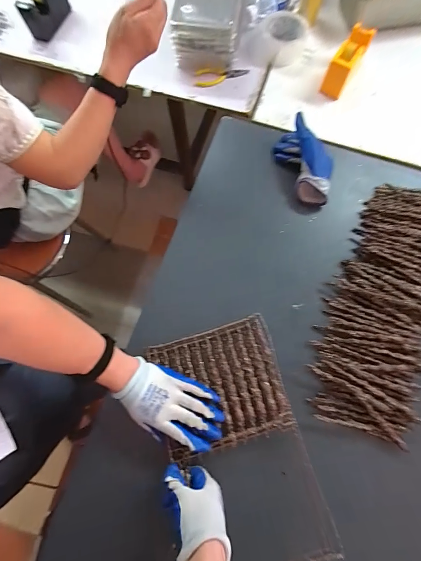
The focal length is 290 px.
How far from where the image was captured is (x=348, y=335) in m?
0.52

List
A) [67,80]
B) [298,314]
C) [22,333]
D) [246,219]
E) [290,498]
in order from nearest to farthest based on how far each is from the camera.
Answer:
[22,333], [290,498], [298,314], [246,219], [67,80]

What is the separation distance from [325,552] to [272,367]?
252mm

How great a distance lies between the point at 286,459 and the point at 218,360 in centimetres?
20.1

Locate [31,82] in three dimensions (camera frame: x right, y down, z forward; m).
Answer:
(-0.485, -0.536, 0.784)

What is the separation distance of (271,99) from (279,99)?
19 millimetres

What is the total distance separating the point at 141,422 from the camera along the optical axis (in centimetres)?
47.2

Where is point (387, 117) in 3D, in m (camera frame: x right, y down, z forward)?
(0.445, -0.410, 0.720)

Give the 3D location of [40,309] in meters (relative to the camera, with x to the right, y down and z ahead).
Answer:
(-0.185, 0.032, 0.317)

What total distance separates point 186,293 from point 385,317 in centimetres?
45.0

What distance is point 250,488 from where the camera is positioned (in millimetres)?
473

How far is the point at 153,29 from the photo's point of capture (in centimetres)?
49.3

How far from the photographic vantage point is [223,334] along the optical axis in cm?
52.9

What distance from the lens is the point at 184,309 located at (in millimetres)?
770

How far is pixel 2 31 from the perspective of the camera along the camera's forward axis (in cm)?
75.3

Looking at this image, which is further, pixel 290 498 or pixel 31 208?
pixel 31 208

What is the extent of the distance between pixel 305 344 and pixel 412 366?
0.18m

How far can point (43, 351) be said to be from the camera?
0.34 meters

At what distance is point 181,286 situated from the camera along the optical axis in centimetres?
75.3

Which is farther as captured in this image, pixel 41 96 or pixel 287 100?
pixel 41 96

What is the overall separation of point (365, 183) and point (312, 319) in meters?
0.32

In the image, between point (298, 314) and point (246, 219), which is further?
point (246, 219)

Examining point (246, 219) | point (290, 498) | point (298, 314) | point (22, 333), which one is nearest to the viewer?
point (22, 333)
